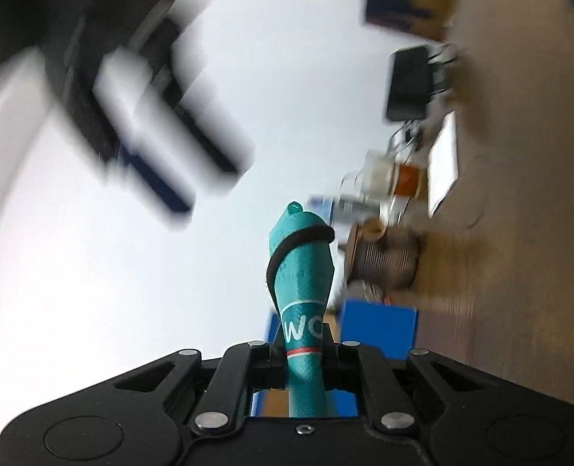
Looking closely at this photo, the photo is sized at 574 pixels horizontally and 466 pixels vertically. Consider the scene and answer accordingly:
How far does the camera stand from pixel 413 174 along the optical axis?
535mm

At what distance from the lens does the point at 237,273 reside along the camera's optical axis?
948mm

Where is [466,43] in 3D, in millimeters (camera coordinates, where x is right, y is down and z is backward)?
(253, -281, -341)

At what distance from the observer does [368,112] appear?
105.3 cm

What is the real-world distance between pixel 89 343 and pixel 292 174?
952 millimetres

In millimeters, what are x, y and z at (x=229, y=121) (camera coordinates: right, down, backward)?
(-213, -412, -1100)

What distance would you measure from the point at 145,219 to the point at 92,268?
289mm

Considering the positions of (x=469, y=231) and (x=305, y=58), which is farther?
(x=305, y=58)

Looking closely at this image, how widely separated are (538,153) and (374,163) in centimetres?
41.7

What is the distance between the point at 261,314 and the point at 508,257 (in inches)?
30.80

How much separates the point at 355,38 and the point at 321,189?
72.4 centimetres

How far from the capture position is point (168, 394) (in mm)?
66

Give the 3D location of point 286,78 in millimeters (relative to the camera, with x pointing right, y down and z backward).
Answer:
(-8, -598, -1119)

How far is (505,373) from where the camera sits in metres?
0.153

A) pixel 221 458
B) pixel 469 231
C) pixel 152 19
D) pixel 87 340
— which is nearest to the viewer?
pixel 221 458

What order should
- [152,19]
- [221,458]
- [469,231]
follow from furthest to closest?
[469,231] → [152,19] → [221,458]

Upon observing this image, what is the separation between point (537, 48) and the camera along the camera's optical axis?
161mm

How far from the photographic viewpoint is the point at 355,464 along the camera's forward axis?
0.043m

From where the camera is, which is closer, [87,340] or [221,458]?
[221,458]

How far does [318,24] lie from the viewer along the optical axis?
113.4 centimetres

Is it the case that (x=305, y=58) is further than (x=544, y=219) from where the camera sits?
Yes

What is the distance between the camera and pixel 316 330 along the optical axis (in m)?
0.110

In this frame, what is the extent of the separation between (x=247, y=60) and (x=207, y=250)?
792mm
